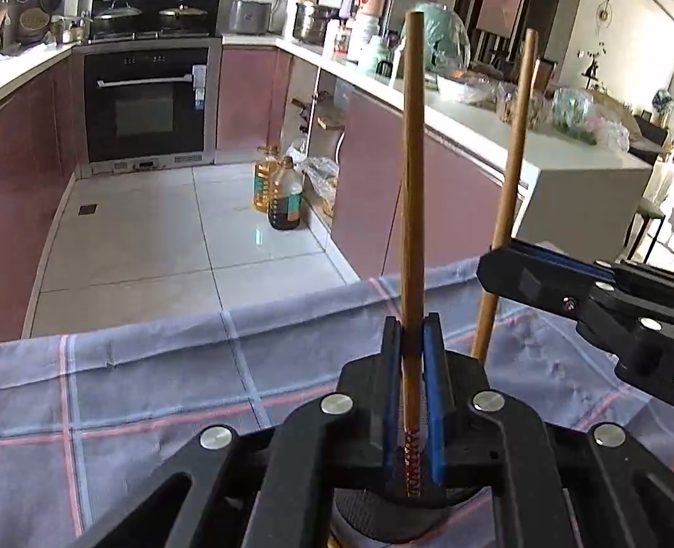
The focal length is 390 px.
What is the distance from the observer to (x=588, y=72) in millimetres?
3627

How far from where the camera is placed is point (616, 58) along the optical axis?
3.606 m

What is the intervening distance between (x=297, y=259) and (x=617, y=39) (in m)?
5.045

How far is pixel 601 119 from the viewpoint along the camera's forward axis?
879 millimetres

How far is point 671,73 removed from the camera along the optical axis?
4.131 meters

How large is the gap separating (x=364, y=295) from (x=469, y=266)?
163 mm

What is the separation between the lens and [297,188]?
180.7 cm

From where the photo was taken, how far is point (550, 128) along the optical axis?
96.9 cm

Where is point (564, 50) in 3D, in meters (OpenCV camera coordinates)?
(2.530, -2.542, 3.377)

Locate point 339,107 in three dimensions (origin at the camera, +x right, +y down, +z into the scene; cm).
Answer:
(-0.4, -67.2, 149.8)

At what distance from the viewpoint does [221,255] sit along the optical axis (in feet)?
5.457

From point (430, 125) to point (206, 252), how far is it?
1.155 metres

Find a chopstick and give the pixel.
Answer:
(413, 171)

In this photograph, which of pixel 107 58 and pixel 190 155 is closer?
pixel 107 58

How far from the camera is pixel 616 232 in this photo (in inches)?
35.96

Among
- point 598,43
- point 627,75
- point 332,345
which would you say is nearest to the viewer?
point 332,345

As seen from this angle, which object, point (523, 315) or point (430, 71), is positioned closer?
point (523, 315)

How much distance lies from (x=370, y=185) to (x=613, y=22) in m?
4.756
